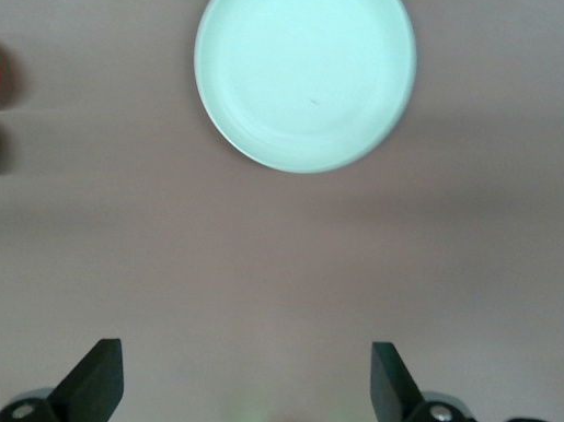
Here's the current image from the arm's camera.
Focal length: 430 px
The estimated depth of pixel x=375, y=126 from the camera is 0.470 m.
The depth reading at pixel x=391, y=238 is 0.538 m.
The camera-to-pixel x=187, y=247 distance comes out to 0.534 m.
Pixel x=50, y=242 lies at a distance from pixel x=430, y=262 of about 0.483 m.
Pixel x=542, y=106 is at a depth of 0.480 m.
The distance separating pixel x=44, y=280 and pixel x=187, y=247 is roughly 0.195 m.
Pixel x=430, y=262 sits 0.552 m from the camera.
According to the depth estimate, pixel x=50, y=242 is 0.526 m from the camera.
